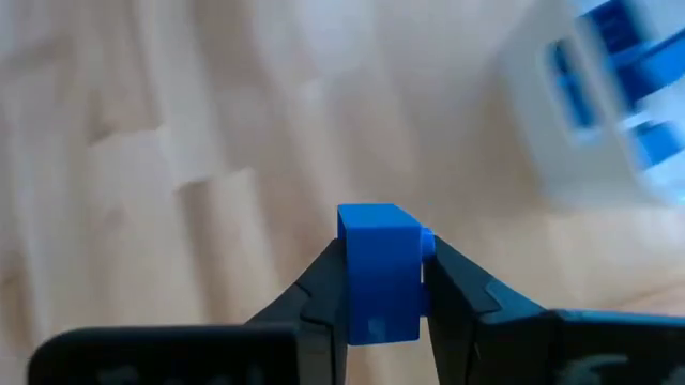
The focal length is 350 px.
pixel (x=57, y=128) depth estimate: 21 cm
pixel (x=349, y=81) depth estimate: 23 cm
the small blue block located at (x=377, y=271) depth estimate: 8 cm
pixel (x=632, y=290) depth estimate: 23 cm
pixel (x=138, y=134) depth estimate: 21 cm
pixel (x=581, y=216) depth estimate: 23 cm
